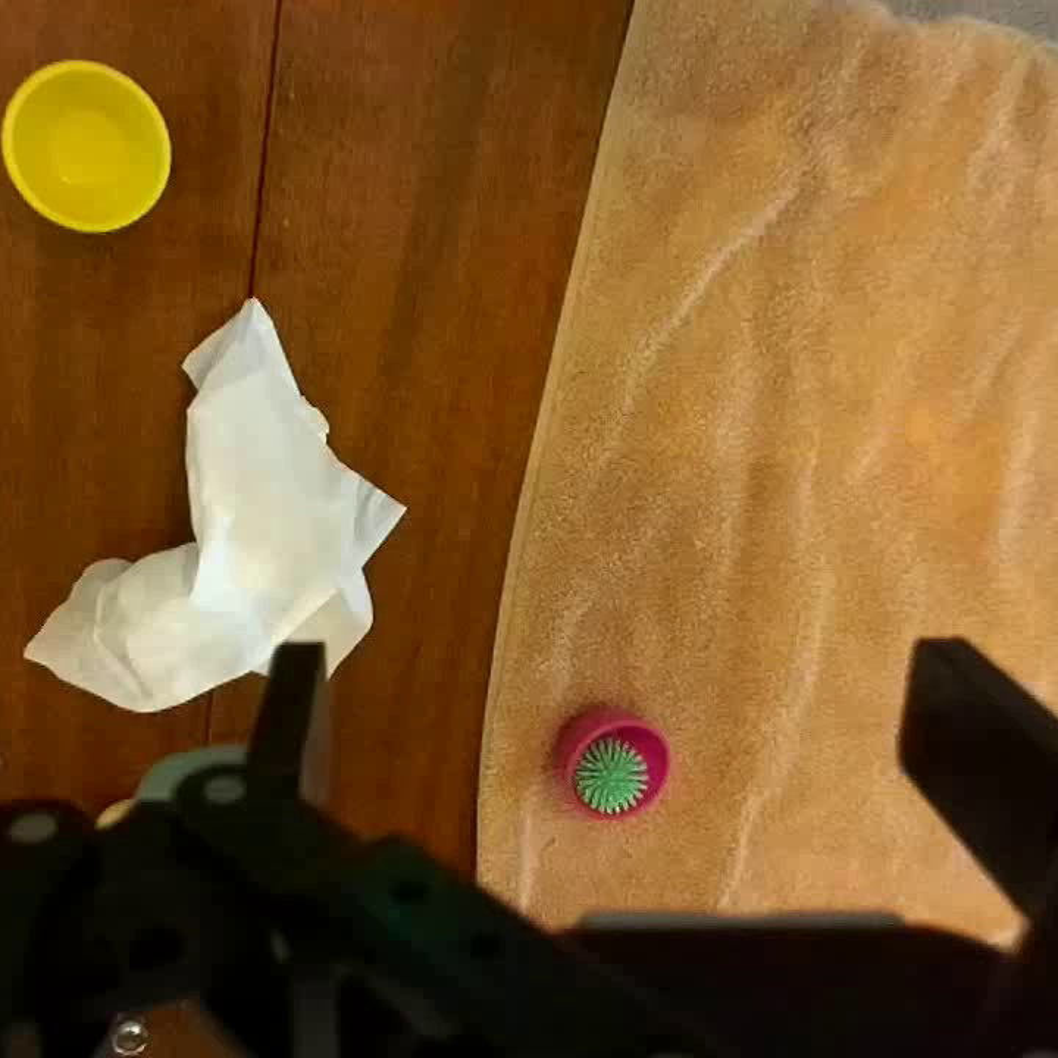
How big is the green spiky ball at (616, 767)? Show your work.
Real size ≈ 3.9 cm
Edges: (595, 810), (628, 744)
Size in pixels = √((628 − 595)² + (810 − 744)²) = 74 px
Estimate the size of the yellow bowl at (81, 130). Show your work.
Real size ≈ 6.1 cm
Edges: (85, 60), (85, 231)
Size in pixels = 231 − 60 = 171 px
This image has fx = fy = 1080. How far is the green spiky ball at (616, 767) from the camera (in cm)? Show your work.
Depth = focal length × real size / size in pixels = 1080 × 3.9 / 74 = 56.9 cm
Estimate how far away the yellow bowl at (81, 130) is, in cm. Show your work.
Depth = focal length × real size / size in pixels = 1080 × 6.1 / 171 = 38.5 cm
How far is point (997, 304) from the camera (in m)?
0.560
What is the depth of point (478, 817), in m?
0.591
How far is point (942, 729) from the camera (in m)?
0.148
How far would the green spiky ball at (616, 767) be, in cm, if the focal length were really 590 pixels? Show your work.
Depth = focal length × real size / size in pixels = 590 × 3.9 / 74 = 31.1 cm
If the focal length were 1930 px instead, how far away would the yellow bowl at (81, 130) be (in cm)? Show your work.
Depth = focal length × real size / size in pixels = 1930 × 6.1 / 171 = 68.8 cm
